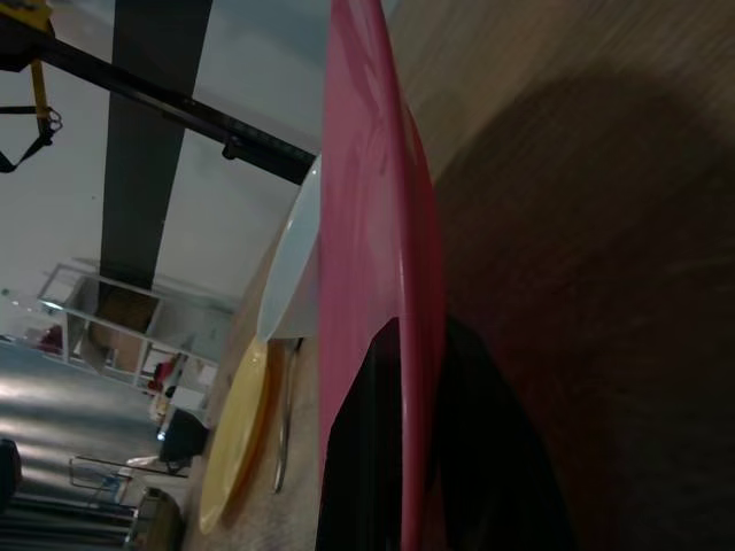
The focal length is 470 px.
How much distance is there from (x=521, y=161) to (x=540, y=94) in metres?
0.030

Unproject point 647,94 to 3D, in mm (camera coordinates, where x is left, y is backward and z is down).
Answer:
(-76, -125, -47)

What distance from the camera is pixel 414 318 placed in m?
0.065

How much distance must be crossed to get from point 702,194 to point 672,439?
0.052 m

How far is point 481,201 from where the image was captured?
184mm

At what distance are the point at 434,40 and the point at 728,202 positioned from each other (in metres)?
0.294

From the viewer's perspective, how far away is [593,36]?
0.523 feet

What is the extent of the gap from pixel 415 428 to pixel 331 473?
0.016 meters

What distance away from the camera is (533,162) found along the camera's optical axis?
6.37 inches

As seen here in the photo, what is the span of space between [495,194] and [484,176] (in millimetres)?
17

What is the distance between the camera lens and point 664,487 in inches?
3.44

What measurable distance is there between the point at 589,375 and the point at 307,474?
205 mm

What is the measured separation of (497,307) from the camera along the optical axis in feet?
0.481

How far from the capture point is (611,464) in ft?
0.313

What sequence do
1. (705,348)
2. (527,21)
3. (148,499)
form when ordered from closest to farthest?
(705,348) < (527,21) < (148,499)

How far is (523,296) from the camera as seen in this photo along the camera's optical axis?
13.6 centimetres

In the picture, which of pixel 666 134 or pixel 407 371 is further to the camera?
pixel 666 134

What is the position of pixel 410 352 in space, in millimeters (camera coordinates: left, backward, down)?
(-6, -65, 12)

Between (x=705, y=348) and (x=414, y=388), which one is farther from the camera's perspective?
(x=705, y=348)

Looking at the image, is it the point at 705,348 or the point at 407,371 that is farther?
the point at 705,348

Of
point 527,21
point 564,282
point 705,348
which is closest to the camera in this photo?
point 705,348

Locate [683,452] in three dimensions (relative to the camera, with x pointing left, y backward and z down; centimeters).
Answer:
(-6.0, -8.7, 3.5)

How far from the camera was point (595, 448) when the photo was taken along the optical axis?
3.89 inches
